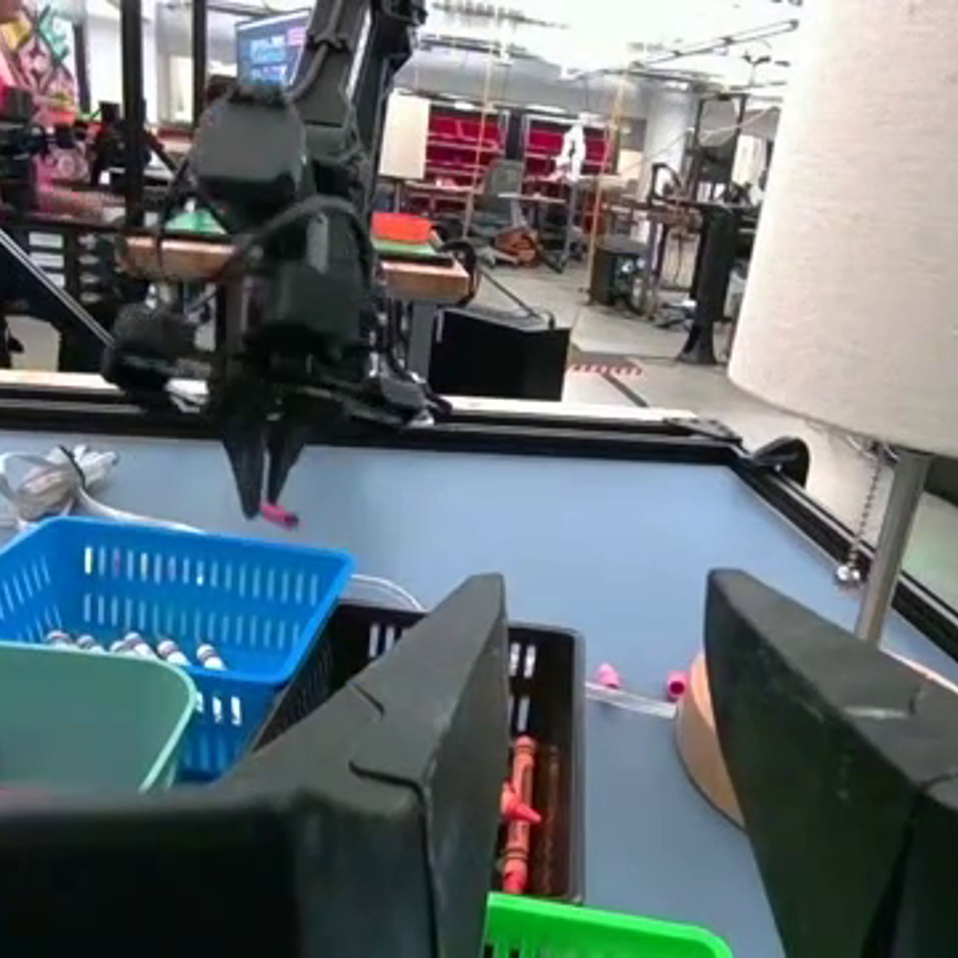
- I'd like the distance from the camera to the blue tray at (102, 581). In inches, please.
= 17.0
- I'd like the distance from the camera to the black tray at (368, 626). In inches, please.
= 15.2
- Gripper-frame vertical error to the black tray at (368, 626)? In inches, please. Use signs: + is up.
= -5.6
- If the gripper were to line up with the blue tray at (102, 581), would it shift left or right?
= left
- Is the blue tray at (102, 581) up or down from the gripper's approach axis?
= down
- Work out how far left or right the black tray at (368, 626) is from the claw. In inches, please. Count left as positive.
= 3.1
